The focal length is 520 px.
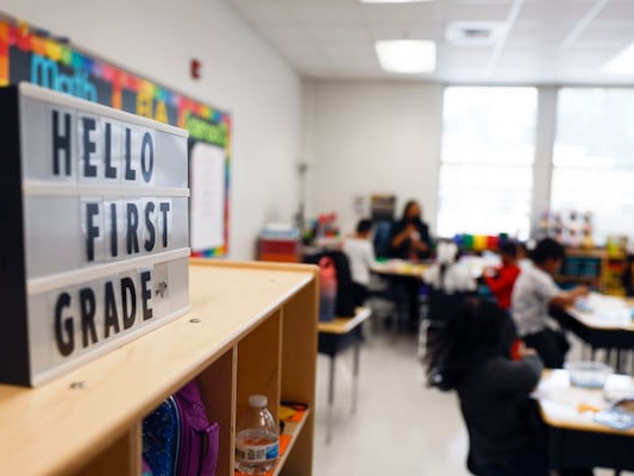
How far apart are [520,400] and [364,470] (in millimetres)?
1084

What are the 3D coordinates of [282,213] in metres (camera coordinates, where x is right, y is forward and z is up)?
(-0.44, 6.70, 0.31)

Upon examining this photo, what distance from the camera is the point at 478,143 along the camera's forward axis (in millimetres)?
7507

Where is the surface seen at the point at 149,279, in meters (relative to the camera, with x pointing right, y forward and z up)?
(-0.26, 0.82, -0.06)

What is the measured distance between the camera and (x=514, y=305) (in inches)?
143

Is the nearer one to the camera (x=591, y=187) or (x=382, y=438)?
(x=382, y=438)

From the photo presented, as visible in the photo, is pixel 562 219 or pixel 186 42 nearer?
pixel 186 42

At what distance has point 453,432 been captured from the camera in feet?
10.9

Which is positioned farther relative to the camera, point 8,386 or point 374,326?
point 374,326

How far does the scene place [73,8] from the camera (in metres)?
2.65

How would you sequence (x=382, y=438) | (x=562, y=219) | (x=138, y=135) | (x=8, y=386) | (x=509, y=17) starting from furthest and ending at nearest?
1. (x=562, y=219)
2. (x=509, y=17)
3. (x=382, y=438)
4. (x=138, y=135)
5. (x=8, y=386)

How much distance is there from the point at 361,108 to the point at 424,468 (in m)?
5.67

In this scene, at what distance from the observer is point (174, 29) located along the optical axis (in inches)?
144

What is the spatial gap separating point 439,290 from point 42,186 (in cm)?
438

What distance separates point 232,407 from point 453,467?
7.74 feet

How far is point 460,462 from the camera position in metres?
2.95

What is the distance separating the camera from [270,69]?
19.5 feet

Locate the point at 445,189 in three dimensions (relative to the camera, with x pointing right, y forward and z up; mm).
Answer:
(1878, 7617, 704)

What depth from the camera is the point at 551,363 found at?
340 cm

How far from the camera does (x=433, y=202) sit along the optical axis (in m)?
7.55

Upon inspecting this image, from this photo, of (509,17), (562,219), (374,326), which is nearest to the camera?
(509,17)

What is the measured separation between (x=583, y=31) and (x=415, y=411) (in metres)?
3.81

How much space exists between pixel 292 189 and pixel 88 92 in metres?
4.47
